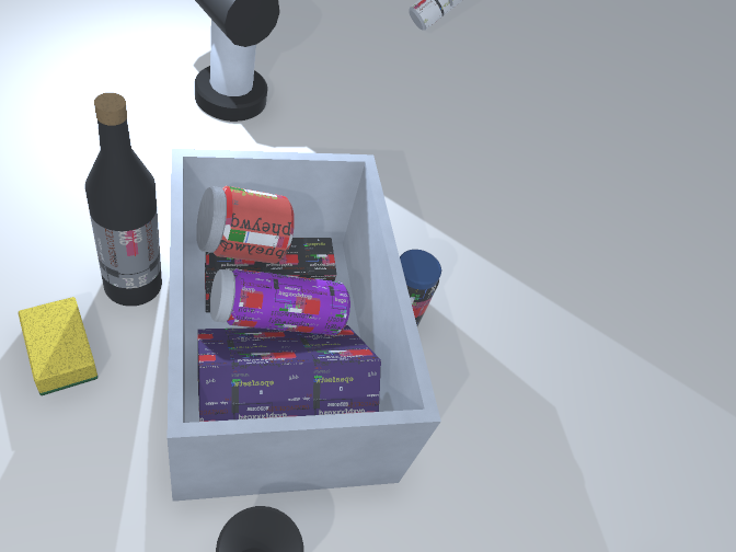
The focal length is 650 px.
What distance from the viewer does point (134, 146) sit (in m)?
1.012

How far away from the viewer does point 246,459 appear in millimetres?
636

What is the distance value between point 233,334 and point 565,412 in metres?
0.453

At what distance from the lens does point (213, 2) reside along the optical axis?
950 millimetres

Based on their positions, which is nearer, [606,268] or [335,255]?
[335,255]

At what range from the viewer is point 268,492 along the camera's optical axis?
0.723 m

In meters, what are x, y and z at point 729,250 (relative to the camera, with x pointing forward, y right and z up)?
(1.154, 0.625, 0.044)

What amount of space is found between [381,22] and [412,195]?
1.687 feet

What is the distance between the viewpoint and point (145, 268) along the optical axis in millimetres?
789

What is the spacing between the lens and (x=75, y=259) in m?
0.860

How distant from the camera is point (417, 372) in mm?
665

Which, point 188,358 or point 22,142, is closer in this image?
point 188,358

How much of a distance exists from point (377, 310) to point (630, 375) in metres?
0.400

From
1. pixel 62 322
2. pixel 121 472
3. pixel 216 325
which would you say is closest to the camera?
pixel 121 472

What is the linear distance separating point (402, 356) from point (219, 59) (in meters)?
0.611

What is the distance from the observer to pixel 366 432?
0.628 meters

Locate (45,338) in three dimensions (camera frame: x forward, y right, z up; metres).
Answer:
(0.740, -0.380, -0.074)
